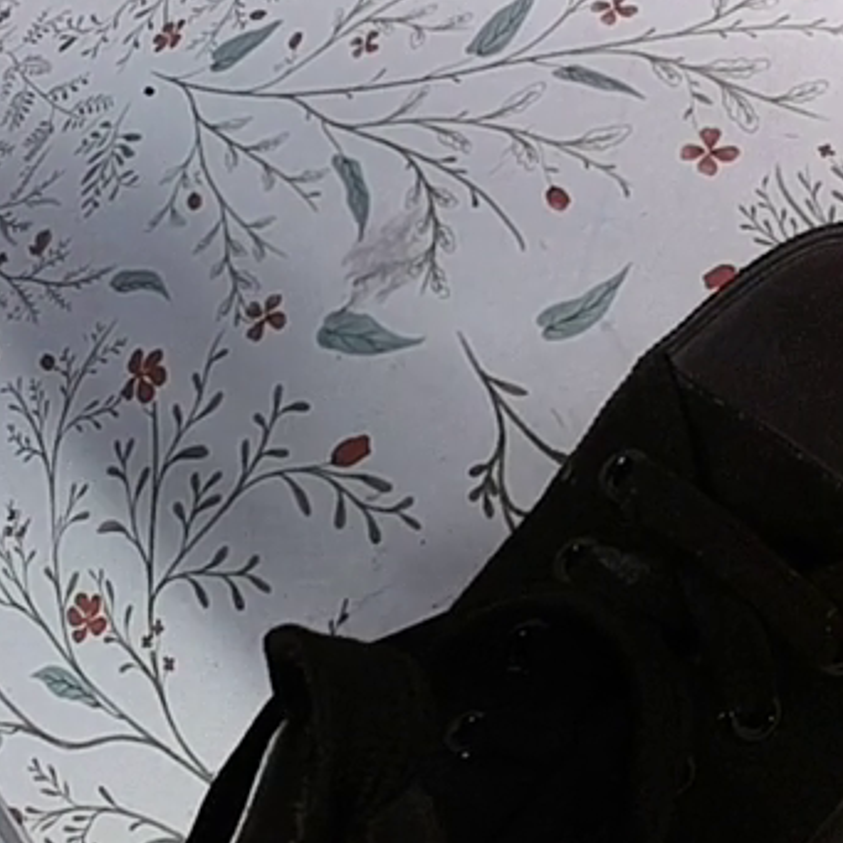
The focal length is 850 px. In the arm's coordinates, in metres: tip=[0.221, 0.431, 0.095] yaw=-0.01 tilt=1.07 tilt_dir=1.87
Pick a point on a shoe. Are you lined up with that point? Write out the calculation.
Shoe: pixel (715, 653)
Going straight down, the gripper lands at: (438, 750)
Error right in the picture ~ 0.042 m
Error up in the picture ~ 0.009 m
Picture right, in the arm's axes = (cos(yaw), sin(yaw)) = (cos(-0.01), sin(-0.01)) = (1.000, -0.010)
Picture up, in the arm's axes = (-sin(yaw), cos(yaw)) = (0.010, 1.000)
Move = error right * picture right + error up * picture up = 0.042 * (1.000, -0.010) + 0.009 * (0.010, 1.000) = (0.042, 0.009) m
Goal = tip + move = (0.221, 0.431) + (0.042, 0.009) = (0.263, 0.440) m
Length of the move = sqrt(0.042**2 + 0.009**2) = 0.043 m
Lined up (within 0.02 m)? 0.043 >= 0.02, so no
